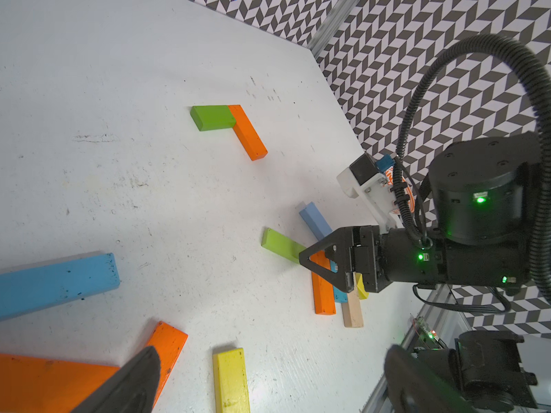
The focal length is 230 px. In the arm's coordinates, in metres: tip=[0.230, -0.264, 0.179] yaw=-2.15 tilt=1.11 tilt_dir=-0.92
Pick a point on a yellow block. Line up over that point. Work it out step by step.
Yellow block: pixel (232, 394)
Going straight down, the gripper lands at: (165, 360)
Offset right in the image: about 0.062 m
Offset up in the image: about -0.026 m
Image right, in the arm's axes = (cos(yaw), sin(yaw)) = (cos(-2.15), sin(-2.15)) = (-0.547, -0.837)
Image up, in the arm's axes = (-sin(yaw), cos(yaw)) = (0.837, -0.547)
Move = offset right * image right + offset up * image up = 0.062 * (-0.547, -0.837) + (-0.026) * (0.837, -0.547) = (-0.056, -0.038) m
New position = tip + move = (0.230, -0.264) + (-0.056, -0.038) = (0.174, -0.302) m
Length of the move = sqrt((-0.056)^2 + (-0.038)^2) = 0.068 m
Lined up already (within 0.02 m)? 0.068 >= 0.02, so no
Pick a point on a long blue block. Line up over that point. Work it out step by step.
Long blue block: pixel (0, 297)
Going straight down, the gripper lands at: (165, 360)
Offset right in the image: about -0.121 m
Offset up in the image: about 0.034 m
Image right, in the arm's axes = (cos(yaw), sin(yaw)) = (cos(-2.15), sin(-2.15)) = (-0.547, -0.837)
Image up, in the arm's axes = (-sin(yaw), cos(yaw)) = (0.837, -0.547)
Move = offset right * image right + offset up * image up = -0.121 * (-0.547, -0.837) + 0.034 * (0.837, -0.547) = (0.095, 0.083) m
New position = tip + move = (0.230, -0.264) + (0.095, 0.083) = (0.325, -0.181) m
Length of the move = sqrt(0.095^2 + 0.083^2) = 0.126 m
Lined up already (within 0.02 m)? 0.126 >= 0.02, so no
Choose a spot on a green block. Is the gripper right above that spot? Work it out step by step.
Green block: pixel (213, 116)
Going straight down, the gripper lands at: (165, 360)
Offset right in the image: about 0.003 m
Offset up in the image: about 0.293 m
Image right, in the arm's axes = (cos(yaw), sin(yaw)) = (cos(-2.15), sin(-2.15)) = (-0.547, -0.837)
Image up, in the arm's axes = (-sin(yaw), cos(yaw)) = (0.837, -0.547)
Move = offset right * image right + offset up * image up = 0.003 * (-0.547, -0.837) + 0.293 * (0.837, -0.547) = (0.244, -0.163) m
New position = tip + move = (0.230, -0.264) + (0.244, -0.163) = (0.474, -0.427) m
Length of the move = sqrt(0.244^2 + (-0.163)^2) = 0.293 m
Lined up (within 0.02 m)? 0.293 >= 0.02, so no
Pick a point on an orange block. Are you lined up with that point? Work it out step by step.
Orange block: pixel (243, 128)
Going straight down, the gripper lands at: (165, 360)
Offset right in the image: about 0.054 m
Offset up in the image: about 0.303 m
Image right, in the arm's axes = (cos(yaw), sin(yaw)) = (cos(-2.15), sin(-2.15)) = (-0.547, -0.837)
Image up, in the arm's axes = (-sin(yaw), cos(yaw)) = (0.837, -0.547)
Move = offset right * image right + offset up * image up = 0.054 * (-0.547, -0.837) + 0.303 * (0.837, -0.547) = (0.224, -0.211) m
New position = tip + move = (0.230, -0.264) + (0.224, -0.211) = (0.454, -0.475) m
Length of the move = sqrt(0.224^2 + (-0.211)^2) = 0.308 m
Lined up (within 0.02 m)? 0.308 >= 0.02, so no
